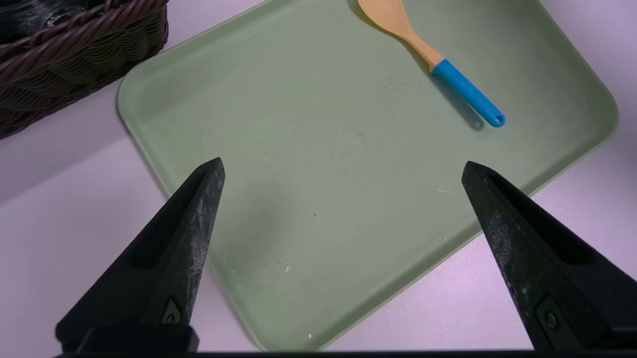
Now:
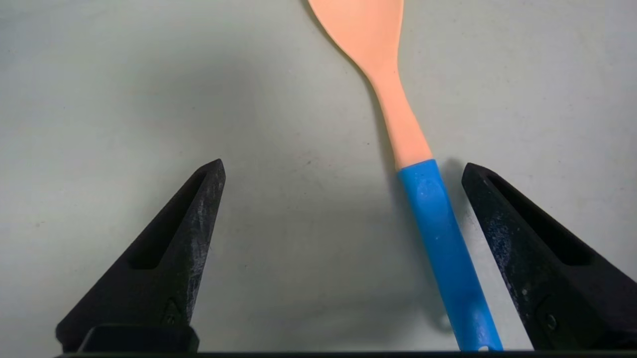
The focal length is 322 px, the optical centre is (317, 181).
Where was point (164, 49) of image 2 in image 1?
[300, 50]
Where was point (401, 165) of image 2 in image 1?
[432, 67]
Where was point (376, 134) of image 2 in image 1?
[413, 61]
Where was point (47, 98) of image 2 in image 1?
[246, 89]
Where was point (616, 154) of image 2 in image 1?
[506, 44]
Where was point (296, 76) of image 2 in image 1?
[368, 47]
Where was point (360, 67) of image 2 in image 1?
[394, 36]
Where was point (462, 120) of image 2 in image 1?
[444, 46]
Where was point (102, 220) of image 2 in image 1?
[300, 139]
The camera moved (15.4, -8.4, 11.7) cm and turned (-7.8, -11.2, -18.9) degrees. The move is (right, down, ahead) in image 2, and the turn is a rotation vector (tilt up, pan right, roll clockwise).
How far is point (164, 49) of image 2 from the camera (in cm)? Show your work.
Match in image 1: (300, 50)
Lens distortion: small
Corrected for the turn = (300, 50) rotated by (7.8, 11.2, 18.9) degrees = (419, 5)
Disparity in x = 419 - 164 = 255 px
Pixels from centre = 419 - 317 = 102 px
Depth = (focal length · move right - pixels from centre · move ahead) / disparity = (322 · 15.4 - 102 · 11.7) / 255 = (4958.8 - 1193.4) / 255 = 3765.4 / 255 = 14.8 cm
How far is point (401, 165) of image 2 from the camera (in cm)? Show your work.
Match in image 1: (432, 67)
Lens distortion: small
Corrected for the turn = (432, 67) rotated by (7.8, 11.2, 18.9) degrees = (563, 63)
Disparity in x = 563 - 401 = 162 px
Pixels from centre = 563 - 317 = 246 px
Depth = (focal length · move right - pixels from centre · move ahead) / disparity = (322 · 15.4 - 246 · 11.7) / 162 = (4958.8 - 2878.2) / 162 = 2080.6 / 162 = 12.8 cm
